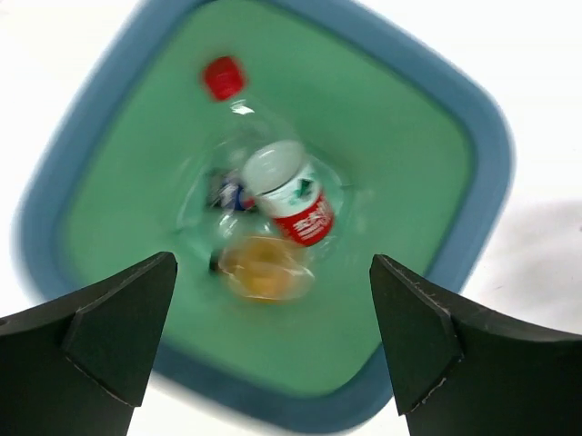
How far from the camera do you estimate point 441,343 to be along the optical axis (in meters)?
0.08

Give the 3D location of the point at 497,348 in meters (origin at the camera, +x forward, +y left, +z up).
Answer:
(0.061, -0.037, -0.022)

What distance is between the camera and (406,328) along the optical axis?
10.6cm

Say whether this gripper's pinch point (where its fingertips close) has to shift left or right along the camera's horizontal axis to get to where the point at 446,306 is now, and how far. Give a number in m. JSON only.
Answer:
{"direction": "right", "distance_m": 0.046}

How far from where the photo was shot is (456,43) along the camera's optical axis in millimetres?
449

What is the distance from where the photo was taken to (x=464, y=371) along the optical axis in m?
0.07

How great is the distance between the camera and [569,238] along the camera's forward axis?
472 millimetres

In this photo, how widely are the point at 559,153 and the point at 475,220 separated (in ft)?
1.25

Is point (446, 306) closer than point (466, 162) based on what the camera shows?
Yes

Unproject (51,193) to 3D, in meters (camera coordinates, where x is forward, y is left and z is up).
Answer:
(0.159, 0.105, 0.012)

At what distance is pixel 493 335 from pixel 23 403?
3.44 inches

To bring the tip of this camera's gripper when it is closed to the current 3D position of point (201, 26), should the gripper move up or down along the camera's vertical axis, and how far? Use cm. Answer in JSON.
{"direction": "up", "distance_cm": 12.3}

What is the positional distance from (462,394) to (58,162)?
171 millimetres

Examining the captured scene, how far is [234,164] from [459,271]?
279mm

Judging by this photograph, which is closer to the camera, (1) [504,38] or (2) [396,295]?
(2) [396,295]

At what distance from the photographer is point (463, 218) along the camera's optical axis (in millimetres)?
205

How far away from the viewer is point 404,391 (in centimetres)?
10.8

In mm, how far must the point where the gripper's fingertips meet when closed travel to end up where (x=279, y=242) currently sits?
271

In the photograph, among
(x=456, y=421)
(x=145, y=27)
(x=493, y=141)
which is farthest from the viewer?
(x=493, y=141)

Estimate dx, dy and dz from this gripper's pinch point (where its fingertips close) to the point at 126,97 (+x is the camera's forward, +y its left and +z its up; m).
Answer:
(0.016, 0.068, 0.075)

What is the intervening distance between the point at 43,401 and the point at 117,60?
0.453ft

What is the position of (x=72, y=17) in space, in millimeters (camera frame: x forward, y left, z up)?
(404, 242, 233)

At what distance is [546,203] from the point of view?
467 mm

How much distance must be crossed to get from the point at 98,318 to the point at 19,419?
0.084 feet

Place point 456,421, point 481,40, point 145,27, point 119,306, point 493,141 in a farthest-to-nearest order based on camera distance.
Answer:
point 481,40
point 493,141
point 145,27
point 119,306
point 456,421

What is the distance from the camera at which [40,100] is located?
40.3 centimetres

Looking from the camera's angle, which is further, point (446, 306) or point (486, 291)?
point (486, 291)
